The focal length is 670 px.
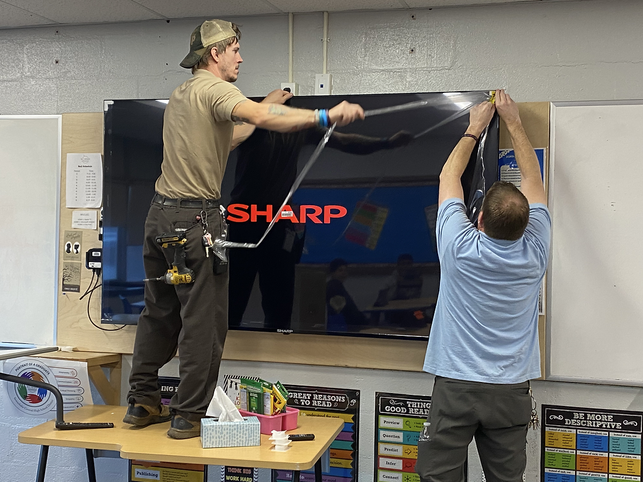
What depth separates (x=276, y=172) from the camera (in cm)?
291

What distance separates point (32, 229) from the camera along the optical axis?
332 cm

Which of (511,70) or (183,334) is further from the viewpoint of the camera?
(511,70)

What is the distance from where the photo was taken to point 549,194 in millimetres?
2764

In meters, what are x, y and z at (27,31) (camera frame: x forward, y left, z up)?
(3.38, 1.49, 1.06)

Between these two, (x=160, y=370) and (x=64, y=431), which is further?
(x=160, y=370)

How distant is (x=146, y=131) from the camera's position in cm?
304

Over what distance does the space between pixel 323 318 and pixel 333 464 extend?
68 cm

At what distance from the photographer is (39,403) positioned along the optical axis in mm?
3171

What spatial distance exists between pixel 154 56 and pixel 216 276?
1364 millimetres

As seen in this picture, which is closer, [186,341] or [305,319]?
[186,341]

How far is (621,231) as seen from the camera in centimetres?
270

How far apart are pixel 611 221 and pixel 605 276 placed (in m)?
0.22

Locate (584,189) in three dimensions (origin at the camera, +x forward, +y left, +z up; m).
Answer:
(2.73, -1.08, 0.21)

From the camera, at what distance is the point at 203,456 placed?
7.31 feet

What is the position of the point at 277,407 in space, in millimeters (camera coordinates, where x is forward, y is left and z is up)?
(2574, 170, -644)

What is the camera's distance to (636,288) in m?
2.68

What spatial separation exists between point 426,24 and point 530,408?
1.67m

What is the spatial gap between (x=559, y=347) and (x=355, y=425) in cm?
94

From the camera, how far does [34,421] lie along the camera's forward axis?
3.32 meters

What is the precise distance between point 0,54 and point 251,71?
139cm
